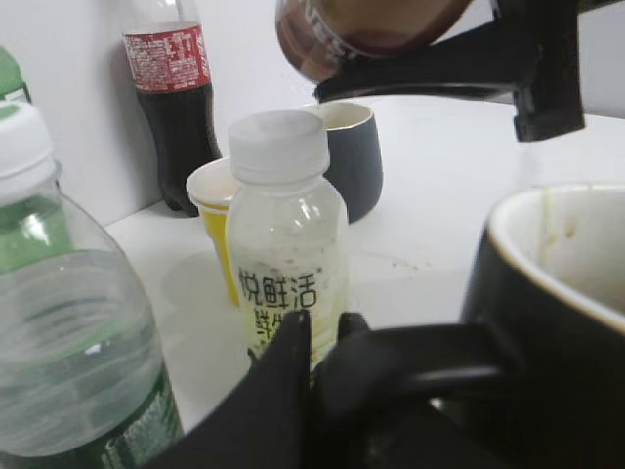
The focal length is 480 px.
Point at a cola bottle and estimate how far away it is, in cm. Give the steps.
Location: (177, 98)
Endpoints: (144, 110), (212, 97)
Span in the image = sqrt((212 - 144)^2 + (110 - 97)^2) = 69 px
True span ≈ 5.7 cm
Depth = focal length * true span / span in the image = 480 * 5.7 / 69 = 39.7 cm
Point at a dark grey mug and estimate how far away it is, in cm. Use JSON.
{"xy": [351, 157], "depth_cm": 37.8}
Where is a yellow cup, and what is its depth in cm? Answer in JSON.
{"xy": [217, 225], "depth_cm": 28.9}
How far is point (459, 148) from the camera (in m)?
0.539
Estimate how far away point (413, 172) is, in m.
0.489
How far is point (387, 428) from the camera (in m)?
0.069
